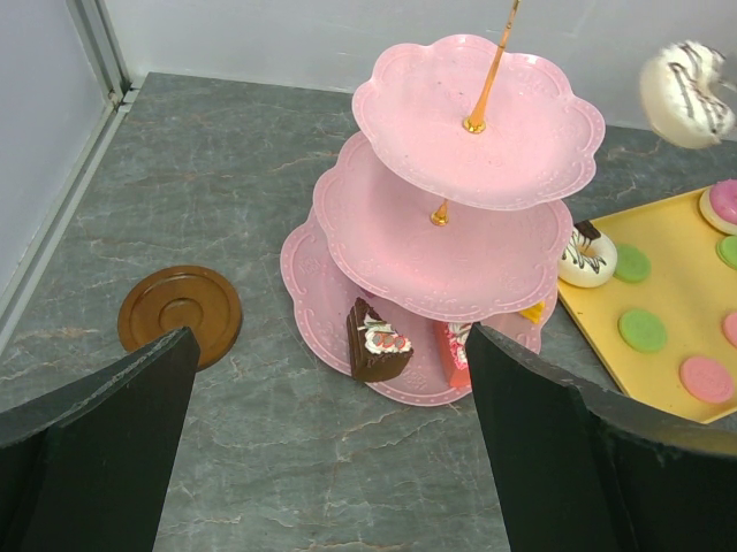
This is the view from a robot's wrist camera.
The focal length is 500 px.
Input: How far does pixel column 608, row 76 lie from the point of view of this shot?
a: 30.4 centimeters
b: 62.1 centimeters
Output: b: 62.1 centimeters
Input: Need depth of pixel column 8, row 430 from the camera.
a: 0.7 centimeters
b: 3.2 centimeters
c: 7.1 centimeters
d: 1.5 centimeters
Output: c: 7.1 centimeters
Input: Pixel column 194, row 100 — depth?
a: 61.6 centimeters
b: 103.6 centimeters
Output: a: 61.6 centimeters
